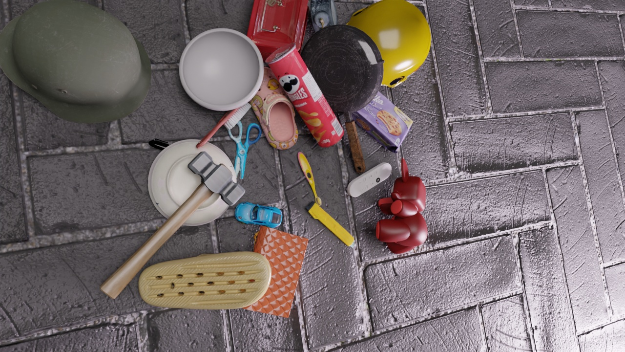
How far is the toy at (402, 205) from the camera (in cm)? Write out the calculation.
Edges: (402, 158), (402, 253)
True size parallel to the image plane ≈ 22.8 cm
Size in the image = 253 - 158 = 95 px
Focal length ≈ 450 px
Distance = focal length · true size / size in the image = 450 · 22.8 / 95 = 108.0 cm
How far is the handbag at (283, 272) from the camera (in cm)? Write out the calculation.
Edges: (283, 231), (263, 313)
True size parallel to the image plane ≈ 18.0 cm
Size in the image = √((283 - 263)² + (313 - 231)²) = 84 px
Distance = focal length · true size / size in the image = 450 · 18.0 / 84 = 96.4 cm
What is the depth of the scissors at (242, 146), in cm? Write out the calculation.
Edges: (260, 126), (238, 177)
True size parallel to the image plane ≈ 12.4 cm
Size in the image = √((260 - 238)² + (177 - 126)²) = 56 px
Distance = focal length · true size / size in the image = 450 · 12.4 / 56 = 99.6 cm
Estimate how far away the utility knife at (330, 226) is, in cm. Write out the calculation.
Edges: (308, 204), (352, 244)
True size parallel to the image plane ≈ 14.1 cm
Size in the image = √((352 - 308)² + (244 - 204)²) = 59 px
Distance = focal length · true size / size in the image = 450 · 14.1 / 59 = 107.5 cm
